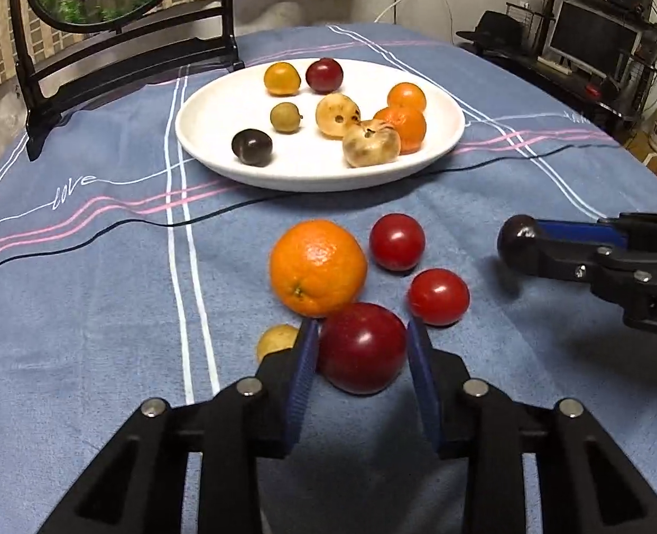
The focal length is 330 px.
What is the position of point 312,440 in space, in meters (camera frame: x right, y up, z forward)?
(-0.008, -0.072, 0.122)

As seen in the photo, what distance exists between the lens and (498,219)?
0.20 meters

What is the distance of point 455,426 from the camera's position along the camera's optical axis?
0.07 meters

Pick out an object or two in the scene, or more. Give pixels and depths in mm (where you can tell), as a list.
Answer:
- blue-clothed worktop (70, 304)
- orange (317, 267): 137 mm
- red plum (362, 348): 118 mm
- cherry tomato (438, 296): 144 mm
- white plate (213, 140): 250 mm
- small yellow fruit (276, 339): 132 mm

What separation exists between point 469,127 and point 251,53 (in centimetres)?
38.3

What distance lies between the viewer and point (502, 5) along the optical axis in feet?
3.14

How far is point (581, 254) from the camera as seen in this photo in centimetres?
10.1

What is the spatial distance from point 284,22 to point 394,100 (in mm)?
960

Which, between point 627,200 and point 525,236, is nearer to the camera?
point 525,236

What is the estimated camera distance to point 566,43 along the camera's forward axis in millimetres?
881

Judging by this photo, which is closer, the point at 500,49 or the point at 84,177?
the point at 84,177

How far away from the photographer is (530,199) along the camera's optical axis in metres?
0.21

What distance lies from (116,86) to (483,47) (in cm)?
127.0

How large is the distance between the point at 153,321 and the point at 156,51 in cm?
42.9

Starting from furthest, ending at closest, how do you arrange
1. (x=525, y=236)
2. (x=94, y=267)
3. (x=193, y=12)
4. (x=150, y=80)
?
(x=150, y=80)
(x=193, y=12)
(x=94, y=267)
(x=525, y=236)

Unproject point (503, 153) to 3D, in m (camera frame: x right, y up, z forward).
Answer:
(0.158, 0.102, 0.251)

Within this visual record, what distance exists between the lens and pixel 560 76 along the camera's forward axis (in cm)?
73.4

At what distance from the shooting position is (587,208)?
0.692 feet
